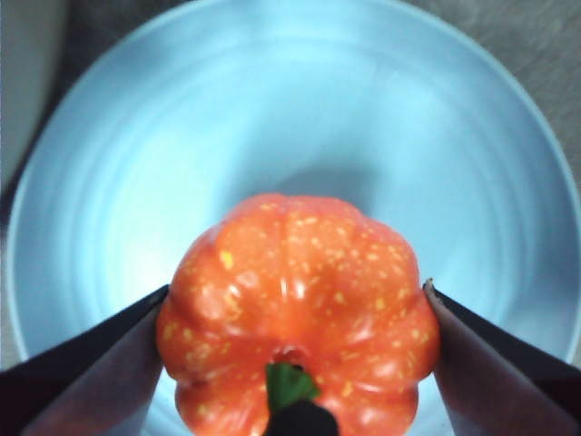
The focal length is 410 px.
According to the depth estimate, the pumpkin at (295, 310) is 93 millimeters from the camera.
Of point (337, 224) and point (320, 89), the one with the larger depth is point (320, 89).
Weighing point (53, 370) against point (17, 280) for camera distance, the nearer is point (53, 370).
